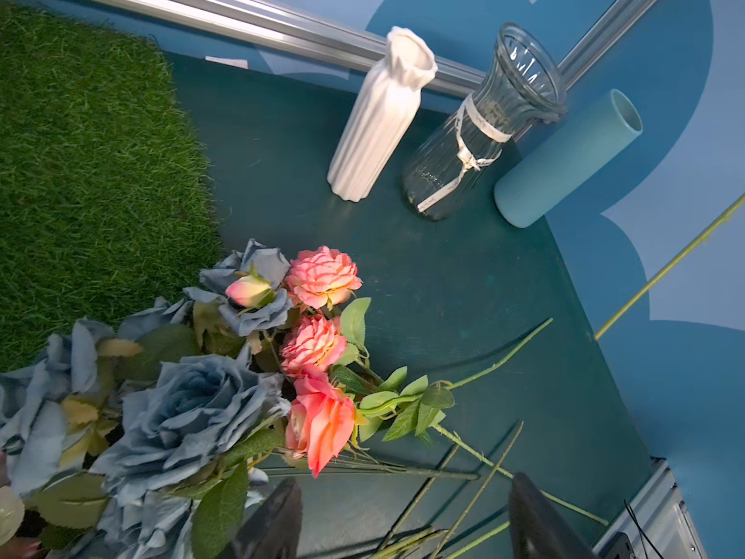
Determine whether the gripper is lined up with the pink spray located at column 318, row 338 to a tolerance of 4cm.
No
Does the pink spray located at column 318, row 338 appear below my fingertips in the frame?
No
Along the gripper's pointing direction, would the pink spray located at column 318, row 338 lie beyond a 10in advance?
No
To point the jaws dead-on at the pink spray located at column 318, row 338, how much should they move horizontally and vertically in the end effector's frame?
Left 7.4cm and down 5.9cm
